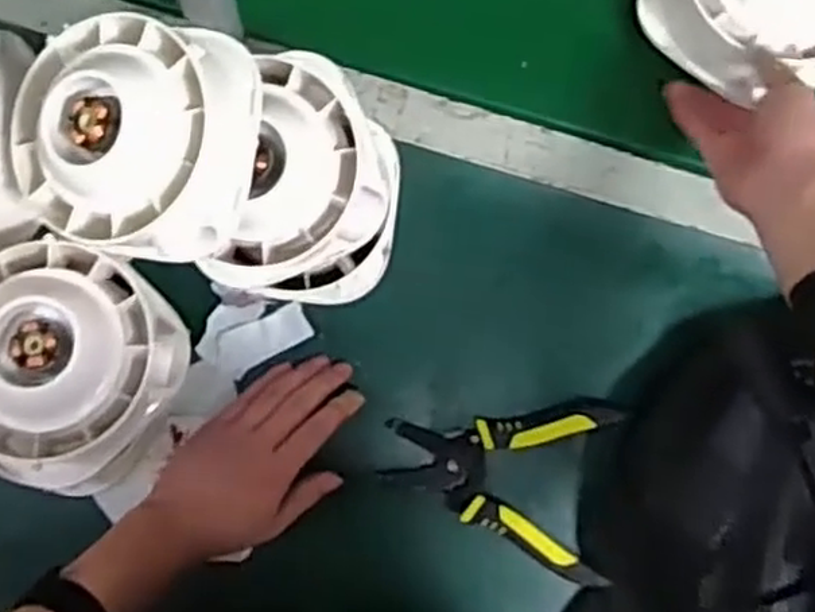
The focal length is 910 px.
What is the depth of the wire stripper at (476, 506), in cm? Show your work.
Edges: (388, 420), (620, 420)
Actual span ≈ 15.9 cm
Span in the image = 620 − 388 = 232 px
Depth = focal length × actual span ÷ span in the image = 910 × 15.9 ÷ 232 = 62.4 cm
